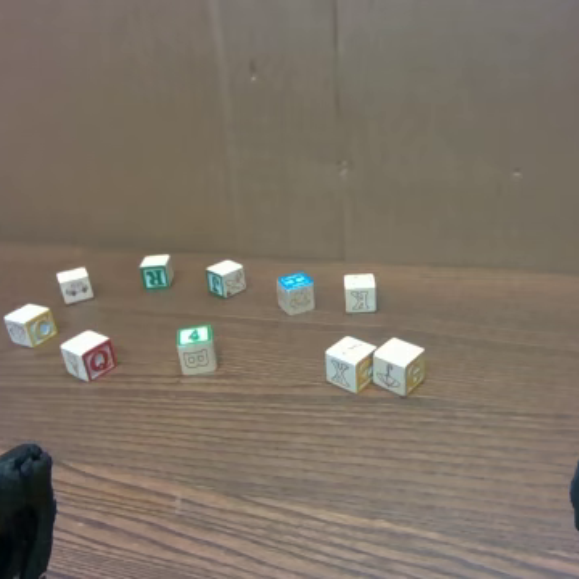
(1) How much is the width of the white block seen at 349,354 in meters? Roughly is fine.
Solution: ~0.04 m.
